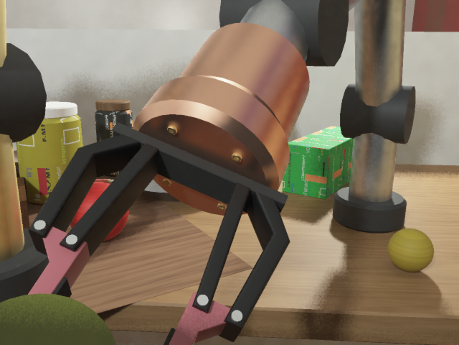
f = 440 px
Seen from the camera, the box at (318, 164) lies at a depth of 64.5 cm.
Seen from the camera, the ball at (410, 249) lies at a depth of 41.8 cm.
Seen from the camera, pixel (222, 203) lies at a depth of 24.2 cm.
